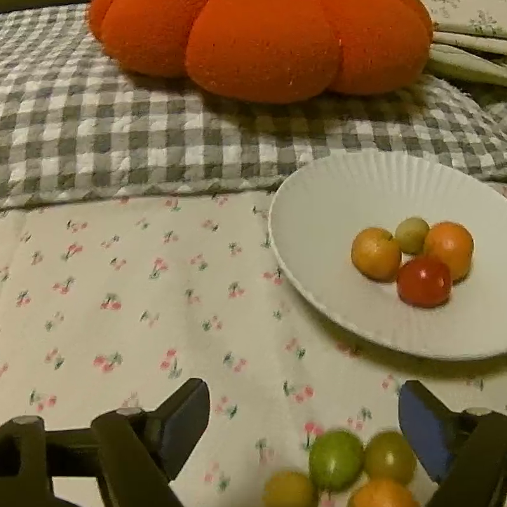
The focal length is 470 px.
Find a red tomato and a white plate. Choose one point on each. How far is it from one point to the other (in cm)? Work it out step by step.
Red tomato: at (425, 279), depth ≈ 30.1 cm
White plate: at (506, 299), depth ≈ 31.1 cm
Difference across the image ≈ 6.5 cm
Depth difference = 31.1 − 30.1 = 1.0 cm
Total distance = √(difference across the image² + depth difference²) = √(6.5² + 1.0²) = 6.6 cm
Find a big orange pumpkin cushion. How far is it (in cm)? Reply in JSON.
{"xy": [259, 30], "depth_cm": 33.6}
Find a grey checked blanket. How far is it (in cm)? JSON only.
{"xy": [44, 121], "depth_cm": 34.6}
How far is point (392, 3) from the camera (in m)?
0.387
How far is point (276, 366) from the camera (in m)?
0.276
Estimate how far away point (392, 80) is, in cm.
40.3
